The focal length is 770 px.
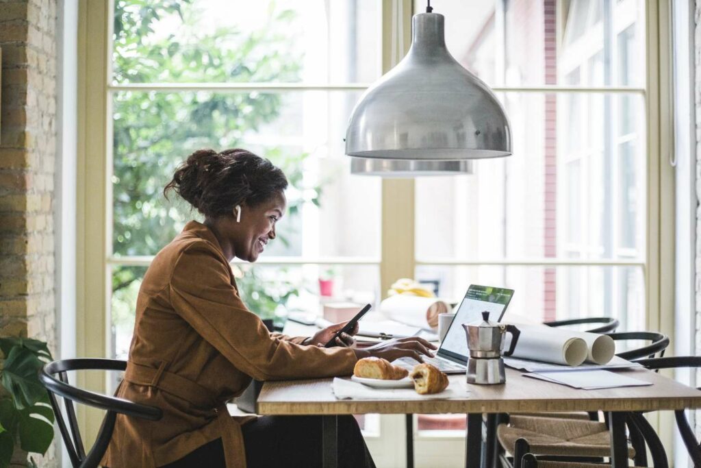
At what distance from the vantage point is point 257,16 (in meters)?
3.88

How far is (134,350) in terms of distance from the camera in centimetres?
215

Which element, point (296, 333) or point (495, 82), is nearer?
point (296, 333)

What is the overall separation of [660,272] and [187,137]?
2.45 meters

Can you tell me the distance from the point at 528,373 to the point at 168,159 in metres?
2.53

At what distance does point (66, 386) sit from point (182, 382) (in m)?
0.30

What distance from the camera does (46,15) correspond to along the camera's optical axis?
134 inches

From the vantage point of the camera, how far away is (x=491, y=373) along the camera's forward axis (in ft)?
6.25

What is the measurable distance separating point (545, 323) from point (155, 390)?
181 centimetres

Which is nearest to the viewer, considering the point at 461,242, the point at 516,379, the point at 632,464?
the point at 516,379

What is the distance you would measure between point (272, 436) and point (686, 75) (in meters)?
2.60

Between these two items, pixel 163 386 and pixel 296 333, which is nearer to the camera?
pixel 163 386

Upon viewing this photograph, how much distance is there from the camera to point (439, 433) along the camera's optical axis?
3.80 m

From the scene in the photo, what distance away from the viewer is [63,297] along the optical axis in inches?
139

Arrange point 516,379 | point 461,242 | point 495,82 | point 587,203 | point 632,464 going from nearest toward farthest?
point 516,379 → point 632,464 → point 587,203 → point 495,82 → point 461,242

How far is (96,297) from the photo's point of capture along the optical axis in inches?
146

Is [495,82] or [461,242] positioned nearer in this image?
[495,82]

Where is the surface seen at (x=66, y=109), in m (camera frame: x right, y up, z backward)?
(-1.31, 0.57, -3.57)

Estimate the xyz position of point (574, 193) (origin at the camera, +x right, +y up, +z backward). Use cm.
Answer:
(131, 24, -451)

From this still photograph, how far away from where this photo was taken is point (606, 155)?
400 cm

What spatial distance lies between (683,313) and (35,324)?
2916 millimetres

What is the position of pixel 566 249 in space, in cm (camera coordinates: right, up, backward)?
(137, -10, -491)

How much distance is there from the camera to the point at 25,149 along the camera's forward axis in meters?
3.21
